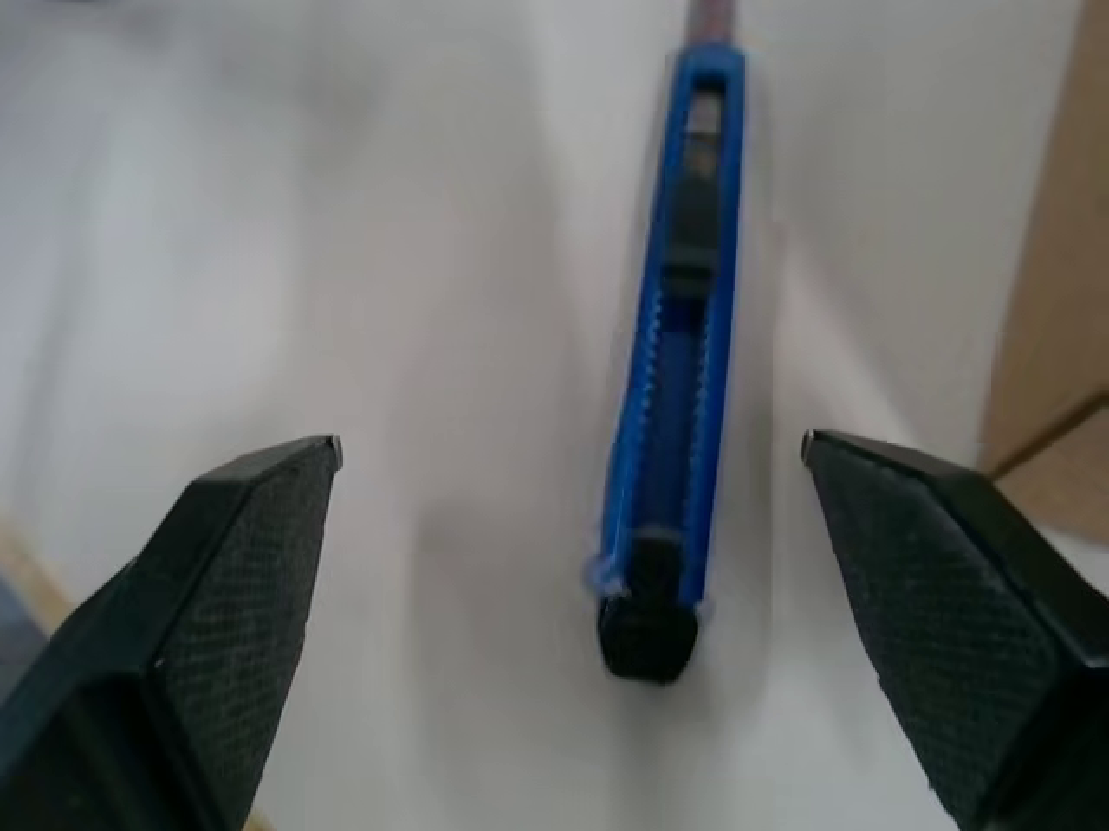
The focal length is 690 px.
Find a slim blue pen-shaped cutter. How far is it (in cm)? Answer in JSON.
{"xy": [655, 528], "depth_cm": 10.5}
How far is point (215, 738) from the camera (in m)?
0.063
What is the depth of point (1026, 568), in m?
0.062
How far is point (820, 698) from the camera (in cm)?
9.6
